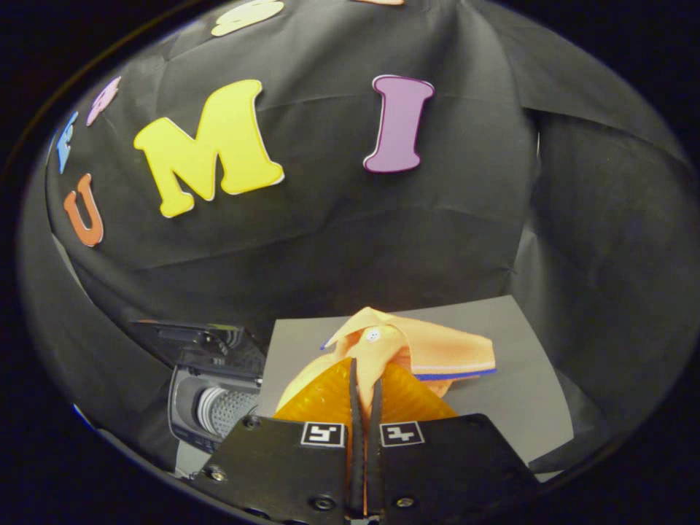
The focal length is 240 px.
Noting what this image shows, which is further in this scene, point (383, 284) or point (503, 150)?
point (383, 284)

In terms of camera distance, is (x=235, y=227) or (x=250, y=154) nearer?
(x=250, y=154)

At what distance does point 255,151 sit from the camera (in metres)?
0.412

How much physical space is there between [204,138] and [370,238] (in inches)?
20.46

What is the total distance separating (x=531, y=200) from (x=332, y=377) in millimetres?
590

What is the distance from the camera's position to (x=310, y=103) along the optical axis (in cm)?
36.5

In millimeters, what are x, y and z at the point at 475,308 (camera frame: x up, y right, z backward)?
(-74, 174, -288)

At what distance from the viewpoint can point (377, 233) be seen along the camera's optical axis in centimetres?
62.1

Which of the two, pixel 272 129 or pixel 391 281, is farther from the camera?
pixel 391 281

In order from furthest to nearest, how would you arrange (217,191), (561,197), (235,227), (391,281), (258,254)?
(391,281) → (258,254) → (235,227) → (217,191) → (561,197)

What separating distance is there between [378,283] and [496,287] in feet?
1.222

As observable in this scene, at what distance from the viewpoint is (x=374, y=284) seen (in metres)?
0.738

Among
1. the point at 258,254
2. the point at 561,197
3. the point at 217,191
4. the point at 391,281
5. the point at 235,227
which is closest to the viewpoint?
the point at 561,197

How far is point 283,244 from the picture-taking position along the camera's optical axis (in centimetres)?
60.3

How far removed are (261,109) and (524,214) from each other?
2.151 ft

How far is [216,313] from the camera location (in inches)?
30.22

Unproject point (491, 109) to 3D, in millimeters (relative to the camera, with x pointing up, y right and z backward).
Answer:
(389, 297, -325)

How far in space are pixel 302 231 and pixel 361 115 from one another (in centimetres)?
35.2

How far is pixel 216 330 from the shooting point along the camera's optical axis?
1.092 ft

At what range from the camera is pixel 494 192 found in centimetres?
45.4

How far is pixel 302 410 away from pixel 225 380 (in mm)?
536

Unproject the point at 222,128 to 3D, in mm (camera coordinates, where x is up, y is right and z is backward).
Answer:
(322, -278, -358)

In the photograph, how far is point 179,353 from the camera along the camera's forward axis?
16.65 inches
